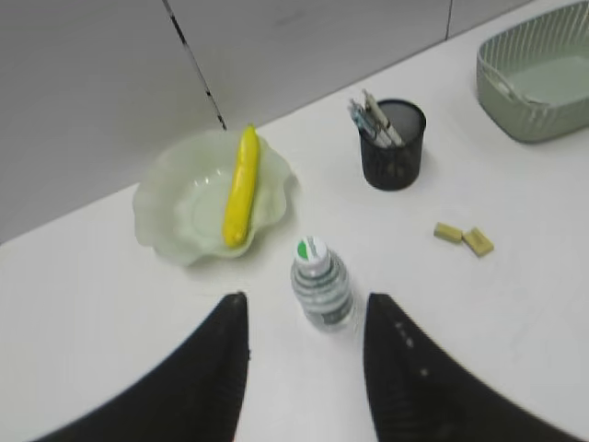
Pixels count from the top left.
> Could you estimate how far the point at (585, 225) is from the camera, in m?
roughly 0.54 m
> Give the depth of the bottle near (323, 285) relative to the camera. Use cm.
roughly 42 cm
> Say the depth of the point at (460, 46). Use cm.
roughly 73 cm
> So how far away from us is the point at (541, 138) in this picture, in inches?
roughly 24 in
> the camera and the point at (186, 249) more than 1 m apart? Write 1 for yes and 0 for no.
0
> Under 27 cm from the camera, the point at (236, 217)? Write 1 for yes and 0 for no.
0
